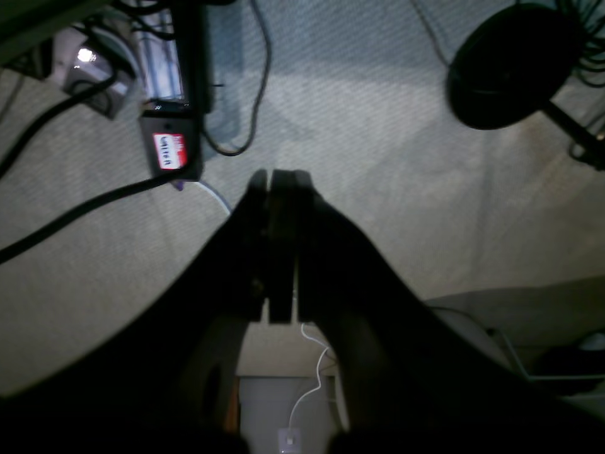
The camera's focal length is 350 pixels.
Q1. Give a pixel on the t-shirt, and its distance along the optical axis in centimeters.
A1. can't see any t-shirt

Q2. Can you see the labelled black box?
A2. yes

